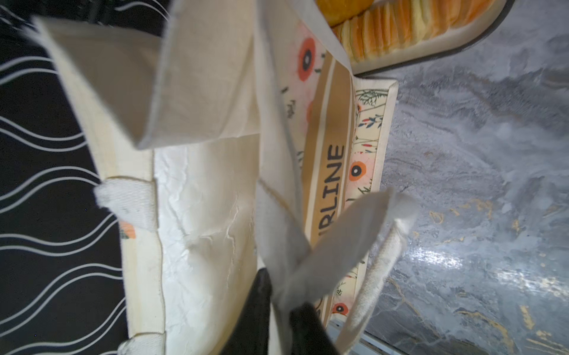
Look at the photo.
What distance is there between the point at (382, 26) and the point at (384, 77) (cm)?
They're about 5.5 cm apart.
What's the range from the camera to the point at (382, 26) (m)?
The depth is 0.236 m.
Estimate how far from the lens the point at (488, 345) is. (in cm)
Roughly 22.7 cm from the viewpoint.
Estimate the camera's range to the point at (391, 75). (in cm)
The camera is 25.9 cm from the point at (391, 75).
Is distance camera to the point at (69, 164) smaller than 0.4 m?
Yep.
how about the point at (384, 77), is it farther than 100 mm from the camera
Yep.
